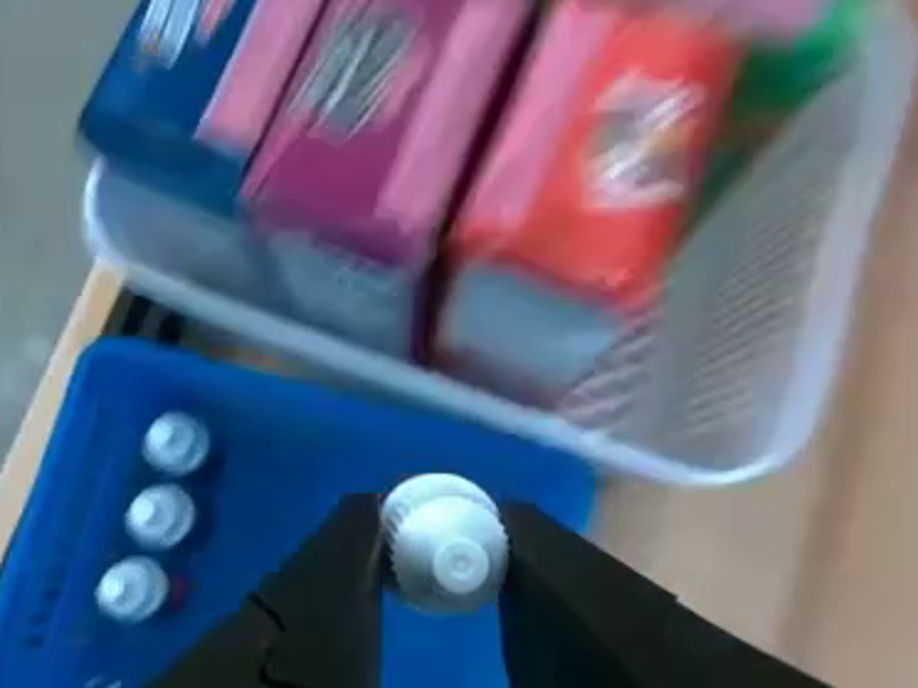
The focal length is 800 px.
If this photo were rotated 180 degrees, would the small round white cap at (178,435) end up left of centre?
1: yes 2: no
2

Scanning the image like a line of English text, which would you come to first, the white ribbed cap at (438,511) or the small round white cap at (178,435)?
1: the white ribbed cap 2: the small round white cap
2

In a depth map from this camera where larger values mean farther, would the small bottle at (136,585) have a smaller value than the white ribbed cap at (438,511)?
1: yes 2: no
2

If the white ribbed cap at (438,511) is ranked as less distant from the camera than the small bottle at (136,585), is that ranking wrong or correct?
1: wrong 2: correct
2

